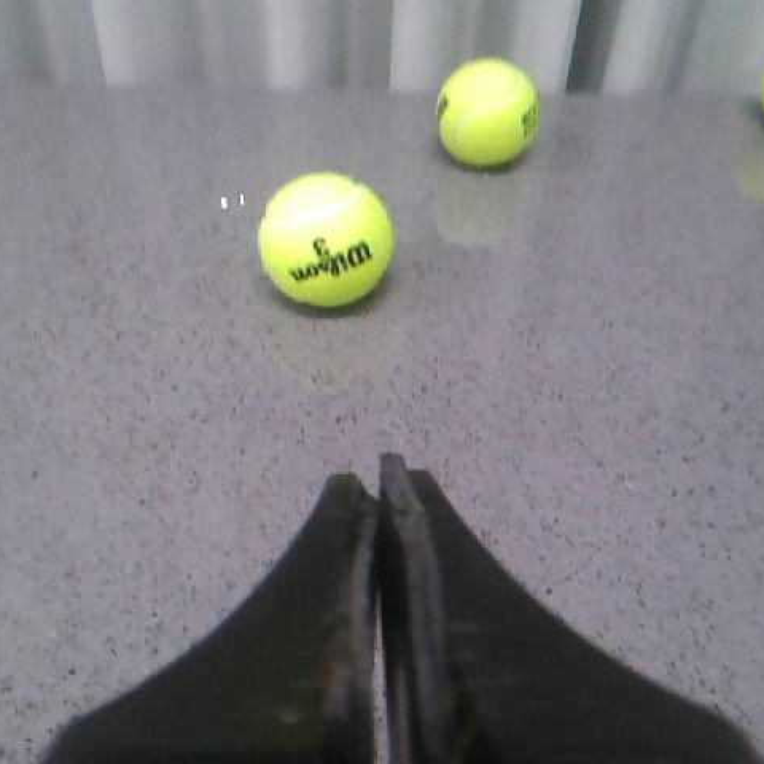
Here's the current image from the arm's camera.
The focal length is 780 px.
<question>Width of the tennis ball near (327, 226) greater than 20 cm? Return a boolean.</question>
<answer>False</answer>
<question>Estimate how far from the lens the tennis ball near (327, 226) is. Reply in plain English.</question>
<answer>The tennis ball near (327, 226) lies at roughly 38 cm from the camera.</answer>
